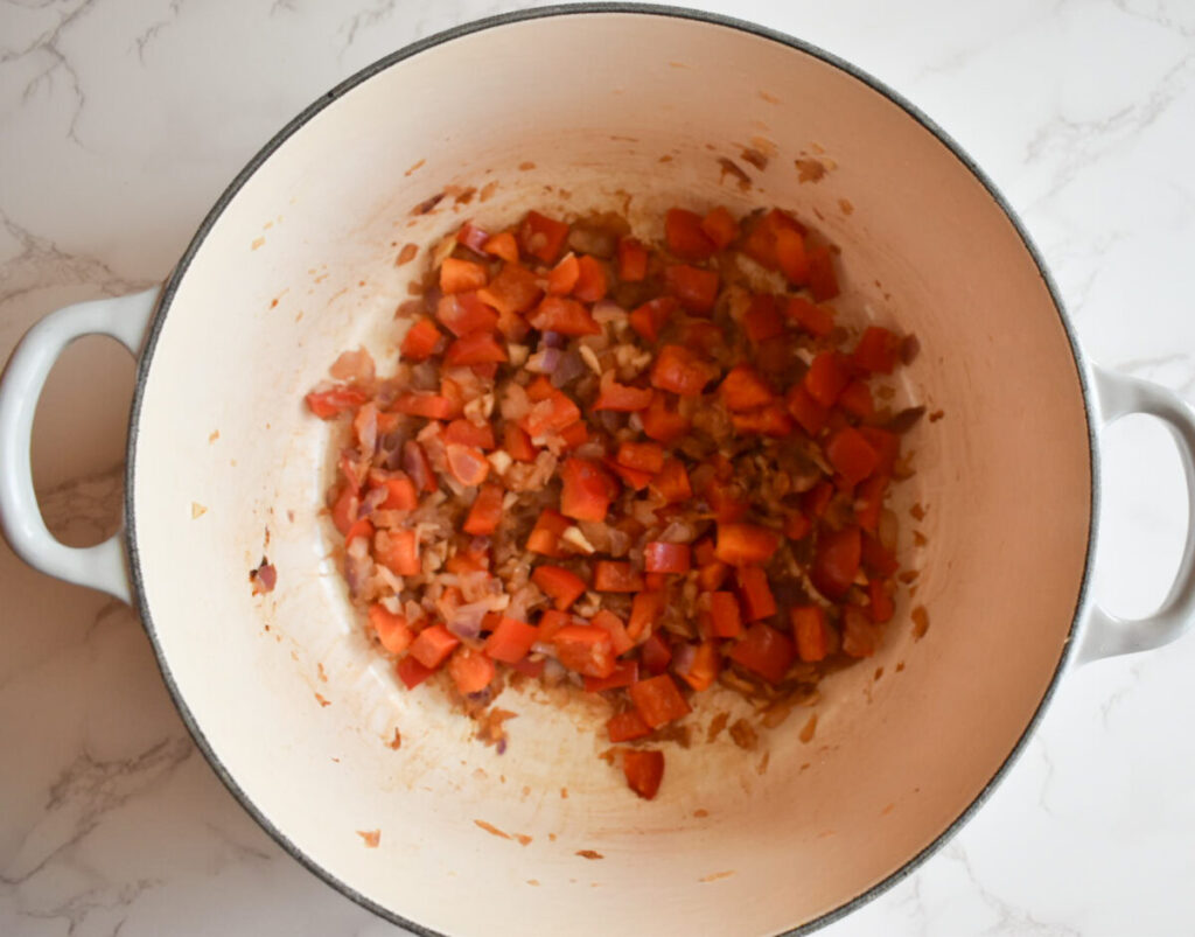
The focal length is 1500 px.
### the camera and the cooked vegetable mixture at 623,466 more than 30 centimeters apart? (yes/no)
yes

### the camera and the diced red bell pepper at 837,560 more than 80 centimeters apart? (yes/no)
no

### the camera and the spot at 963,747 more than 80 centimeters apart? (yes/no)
no

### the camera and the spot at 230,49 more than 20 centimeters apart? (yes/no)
yes

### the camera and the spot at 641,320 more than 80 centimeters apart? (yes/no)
no

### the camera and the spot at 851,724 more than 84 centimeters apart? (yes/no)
no

